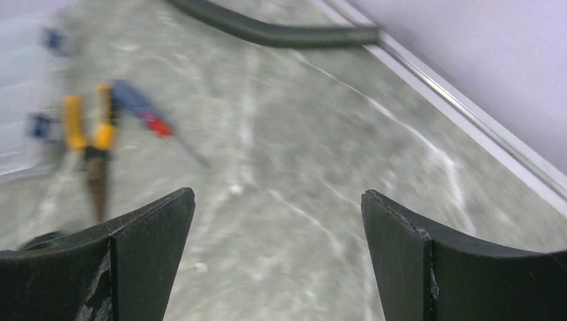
For this image, is pixel (x=116, y=87) less than 80 centimeters away from the camera? Reply YES or NO. -> YES
Is the separation between pixel (x=31, y=81) and the camera under 70 centimeters? Reply YES or NO. -> YES
Pixel (x=348, y=94) — depth in cm? Reply in plain English. -> In camera coordinates, pixel (x=348, y=94) has a depth of 29.2 centimeters.
Let me know the depth of pixel (x=101, y=38). Give it in cm. Reply in plain English. -> Along the camera's viewing axis, pixel (x=101, y=38) is 37.7 centimeters out.
Camera-to-pixel (x=402, y=48) range in cm? Reply in plain English. -> The estimated depth of pixel (x=402, y=48) from the camera is 31.0 centimeters.
In this picture, how far from the camera is pixel (x=390, y=267) in cm? Reply in plain English. -> In this image, the depth of pixel (x=390, y=267) is roughly 10.8 centimeters.
What is the depth value of pixel (x=403, y=257) in cm? Reply in plain English. -> In this image, the depth of pixel (x=403, y=257) is roughly 9.6 centimeters.
